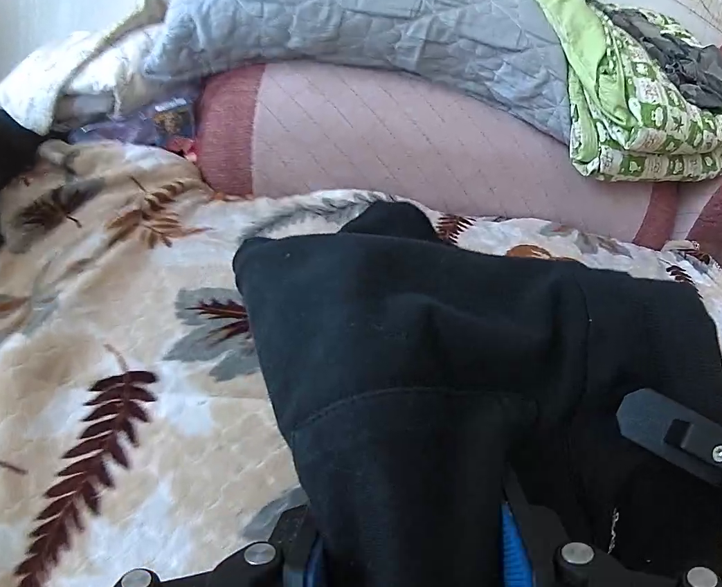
[INFO] camera range to the spot at pixel (x=678, y=532) (inches): 3.7
[INFO] the spot at pixel (x=536, y=105) camera distance (inches): 19.9
[INFO] the spot at pixel (x=306, y=43) distance from lens (inches): 19.0
[INFO] measured depth of the spot at pixel (x=153, y=463) (inches): 9.7
[INFO] more distant of the spot at pixel (x=436, y=59) / the spot at pixel (x=284, y=538): spot at pixel (x=436, y=59)
[INFO] depth to the spot at pixel (x=357, y=22) (inches): 18.1
